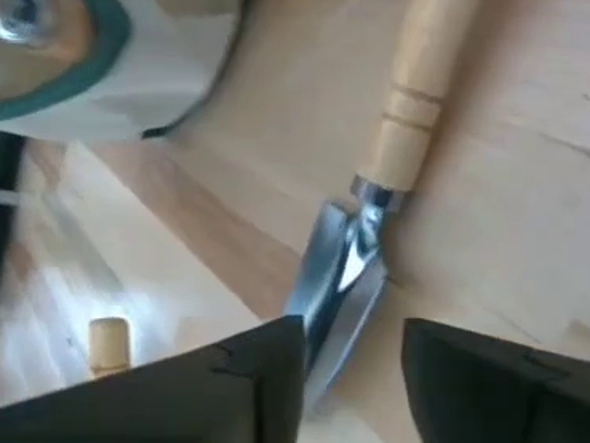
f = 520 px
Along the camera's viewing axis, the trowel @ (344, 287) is 0.141 metres out.
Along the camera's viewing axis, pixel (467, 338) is 0.079 metres out.
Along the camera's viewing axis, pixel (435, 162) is 0.136 metres out.
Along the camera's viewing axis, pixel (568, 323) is 0.107 metres out.
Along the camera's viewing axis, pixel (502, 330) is 0.117 metres out.
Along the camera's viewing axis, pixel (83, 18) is 0.140 metres out.
